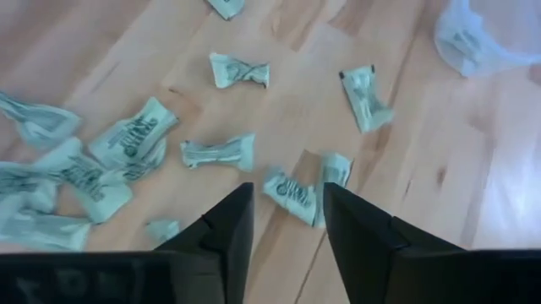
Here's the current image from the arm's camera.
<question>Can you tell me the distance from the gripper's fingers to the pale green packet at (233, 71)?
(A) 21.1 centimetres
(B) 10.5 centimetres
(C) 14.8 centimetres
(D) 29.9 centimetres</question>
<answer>C</answer>
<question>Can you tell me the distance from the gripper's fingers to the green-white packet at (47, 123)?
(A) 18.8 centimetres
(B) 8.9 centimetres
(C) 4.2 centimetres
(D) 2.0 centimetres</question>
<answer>A</answer>
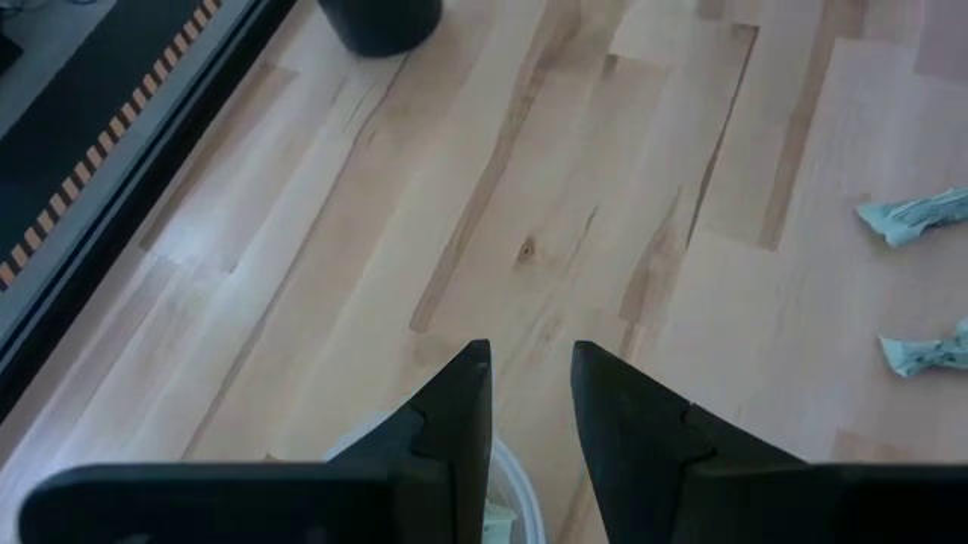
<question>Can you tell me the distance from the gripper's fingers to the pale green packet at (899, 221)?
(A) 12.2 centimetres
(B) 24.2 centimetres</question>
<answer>B</answer>
